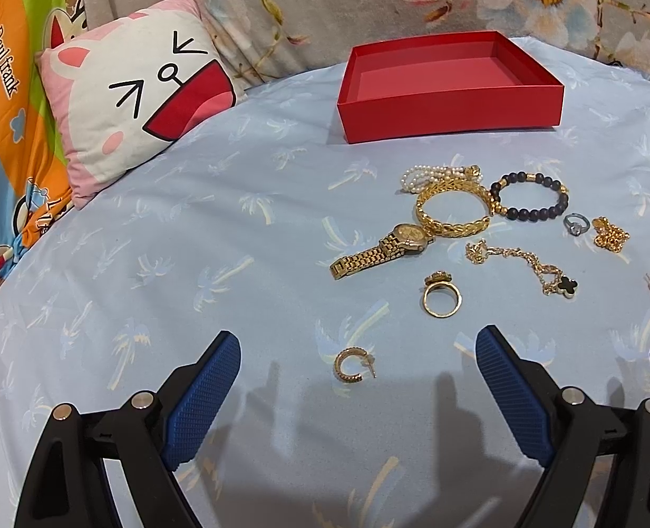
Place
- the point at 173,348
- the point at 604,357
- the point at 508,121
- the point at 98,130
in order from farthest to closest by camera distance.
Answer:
the point at 98,130, the point at 508,121, the point at 173,348, the point at 604,357

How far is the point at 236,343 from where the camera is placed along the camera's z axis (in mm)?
117

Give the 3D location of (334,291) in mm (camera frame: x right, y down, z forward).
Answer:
(5, 16, 188)

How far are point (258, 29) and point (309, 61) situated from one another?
12.3 cm

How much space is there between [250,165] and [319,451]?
0.988 ft

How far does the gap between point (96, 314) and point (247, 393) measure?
0.168 m

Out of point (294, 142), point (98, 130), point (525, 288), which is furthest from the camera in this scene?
point (98, 130)

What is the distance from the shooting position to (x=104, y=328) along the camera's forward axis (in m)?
0.208

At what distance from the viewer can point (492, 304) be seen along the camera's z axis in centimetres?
15.4

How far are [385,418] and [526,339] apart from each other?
0.078 metres

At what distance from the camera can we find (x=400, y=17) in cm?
41.7

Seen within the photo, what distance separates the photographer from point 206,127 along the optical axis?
0.468m

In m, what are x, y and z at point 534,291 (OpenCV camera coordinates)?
(0.114, 0.017, 0.151)

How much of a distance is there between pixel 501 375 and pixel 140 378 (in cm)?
19.4

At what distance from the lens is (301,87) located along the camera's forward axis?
47.1 cm

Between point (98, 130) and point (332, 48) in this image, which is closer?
point (98, 130)

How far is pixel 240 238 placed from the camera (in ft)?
0.802

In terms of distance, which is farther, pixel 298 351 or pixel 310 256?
pixel 310 256

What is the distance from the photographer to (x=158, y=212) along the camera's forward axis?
1.034 feet

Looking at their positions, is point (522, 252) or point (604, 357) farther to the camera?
point (522, 252)

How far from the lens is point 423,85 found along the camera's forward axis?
1.243 feet

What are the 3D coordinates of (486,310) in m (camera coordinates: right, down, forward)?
(0.083, 0.025, 0.152)

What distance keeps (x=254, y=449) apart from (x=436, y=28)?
0.596 metres
